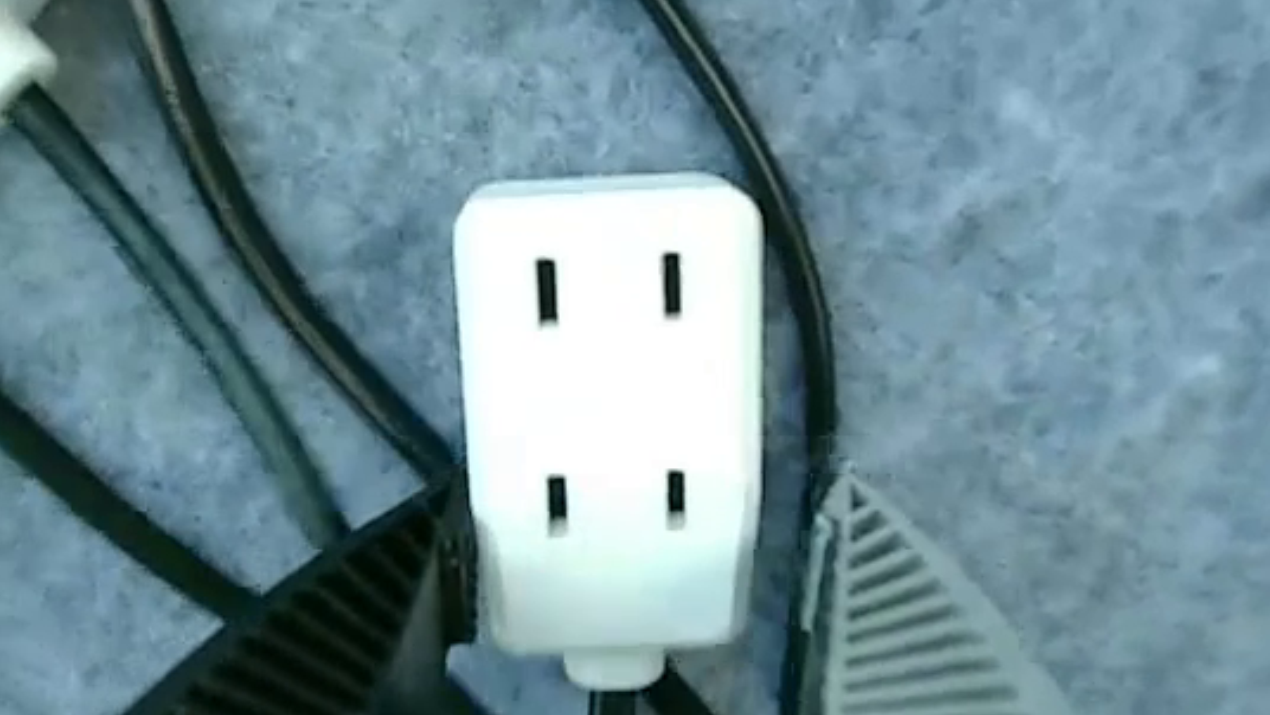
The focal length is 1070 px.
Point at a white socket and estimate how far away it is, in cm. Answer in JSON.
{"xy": [607, 422], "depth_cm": 11.0}
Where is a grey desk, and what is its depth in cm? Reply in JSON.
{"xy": [1048, 76], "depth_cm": 10.9}
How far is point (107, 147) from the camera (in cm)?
12.5
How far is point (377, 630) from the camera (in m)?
0.10
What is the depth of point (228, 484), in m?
0.14
